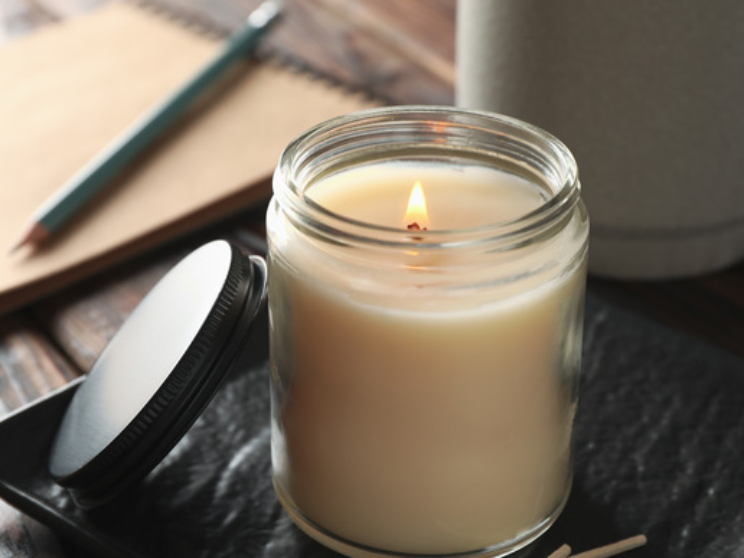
What's the distance between the jar rim @ (440,134) and the lid rim @ (175,391), in inches? Round it.
Answer:
The actual distance between the jar rim @ (440,134) and the lid rim @ (175,391) is close to 3 in.
the depth at the jar rim @ (440,134), in inches? Round it.
Answer:
From the lens, the jar rim @ (440,134) is about 17 in away.
Need depth of the pencil from the camera. Use inches. Round it.
Answer:
The distance from the camera to the pencil is 24 in.
